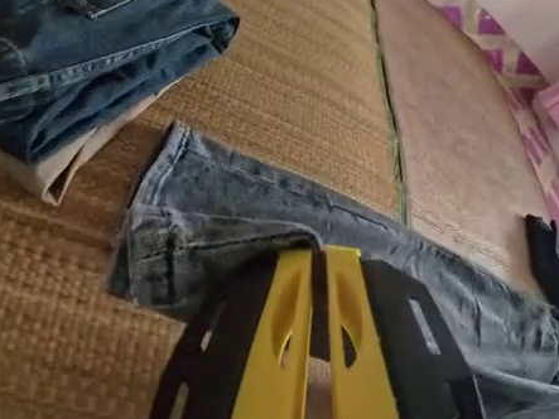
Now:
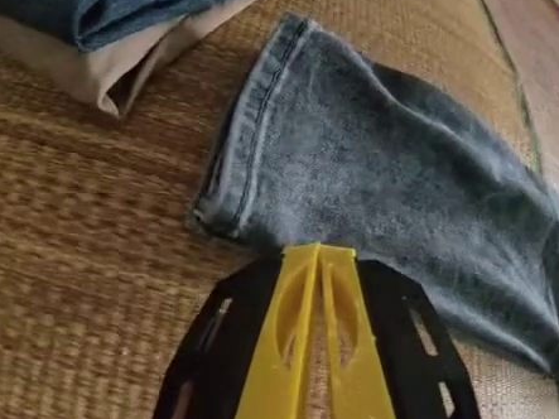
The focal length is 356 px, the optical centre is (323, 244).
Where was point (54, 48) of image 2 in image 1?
[13, 161]
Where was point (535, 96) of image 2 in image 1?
[418, 147]
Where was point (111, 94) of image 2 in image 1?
[51, 189]
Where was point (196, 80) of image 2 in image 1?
[107, 170]
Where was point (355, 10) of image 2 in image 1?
[241, 96]
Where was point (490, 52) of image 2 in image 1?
[373, 114]
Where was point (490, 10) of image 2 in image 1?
[388, 69]
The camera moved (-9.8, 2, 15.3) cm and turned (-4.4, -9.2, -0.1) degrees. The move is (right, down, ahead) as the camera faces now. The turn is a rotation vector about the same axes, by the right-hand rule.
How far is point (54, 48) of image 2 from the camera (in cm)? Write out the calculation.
In image 1: (13, 161)
Lens distortion: too large to triangulate
Estimated depth: about 18.8 cm
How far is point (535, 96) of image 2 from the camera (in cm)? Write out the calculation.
In image 1: (418, 147)
Lens distortion: too large to triangulate
Estimated depth: about 72.8 cm
